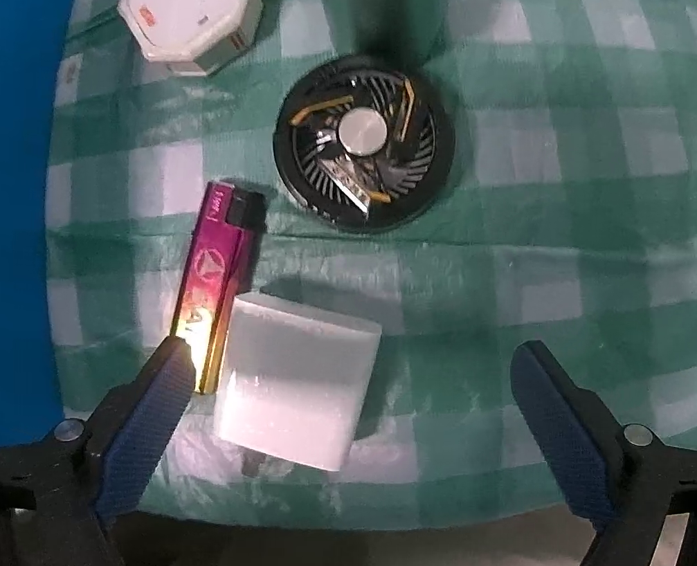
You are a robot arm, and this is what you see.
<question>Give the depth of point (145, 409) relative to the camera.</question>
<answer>From where the picture was taken, point (145, 409) is about 3.3 inches away.</answer>
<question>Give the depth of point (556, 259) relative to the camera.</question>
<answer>From where the picture was taken, point (556, 259) is about 5.8 inches away.</answer>
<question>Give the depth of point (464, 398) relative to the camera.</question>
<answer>From where the picture was taken, point (464, 398) is about 6.0 inches away.</answer>
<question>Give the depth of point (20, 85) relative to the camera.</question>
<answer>From where the picture was taken, point (20, 85) is about 5.2 inches away.</answer>
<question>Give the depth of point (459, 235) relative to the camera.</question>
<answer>From where the picture was taken, point (459, 235) is about 5.9 inches away.</answer>
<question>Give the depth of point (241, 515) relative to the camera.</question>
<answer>From where the picture was taken, point (241, 515) is about 6.3 inches away.</answer>
